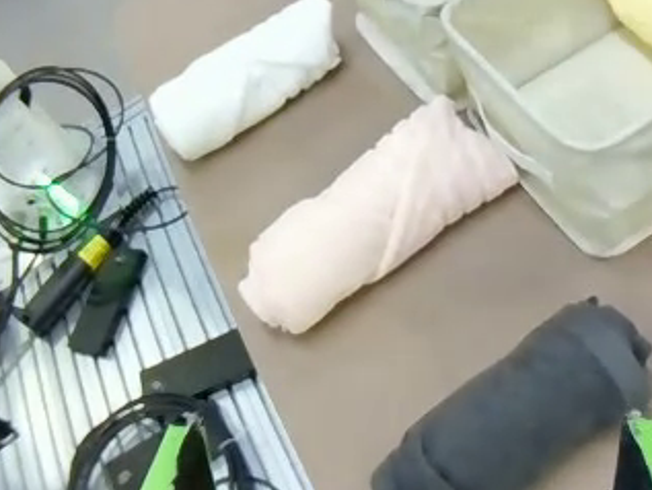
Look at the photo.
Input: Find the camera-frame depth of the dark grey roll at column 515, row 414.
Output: Approx. 45.1 centimetres
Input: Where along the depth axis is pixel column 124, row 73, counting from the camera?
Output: Approx. 257.1 centimetres
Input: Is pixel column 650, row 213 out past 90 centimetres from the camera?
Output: No
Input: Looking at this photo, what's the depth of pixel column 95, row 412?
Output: Approx. 85.9 centimetres
